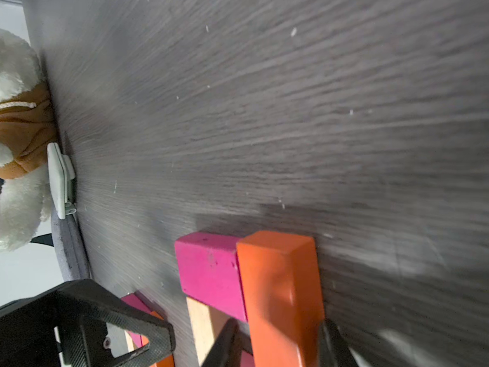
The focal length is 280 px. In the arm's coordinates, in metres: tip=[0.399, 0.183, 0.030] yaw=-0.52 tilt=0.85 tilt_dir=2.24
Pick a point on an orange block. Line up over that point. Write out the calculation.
Orange block: pixel (279, 309)
Where the gripper would land: (286, 331)
Offset right in the picture ≈ -0.002 m
Offset up in the picture ≈ 0.007 m
Picture right, in the arm's axes = (cos(yaw), sin(yaw)) = (cos(-0.52), sin(-0.52)) = (0.868, -0.497)
Picture up, in the arm's axes = (-sin(yaw), cos(yaw)) = (0.497, 0.868)
Move = offset right × picture right + offset up × picture up = -0.002 × (0.868, -0.497) + 0.007 × (0.497, 0.868) = (0.002, 0.007) m
New position = tip + move = (0.399, 0.183) + (0.002, 0.007) = (0.401, 0.190) m
Length of the move = √(0.002² + 0.007²) = 0.007 m
Lined up before the move (within 0.02 m)? 0.007 < 0.02, so yes
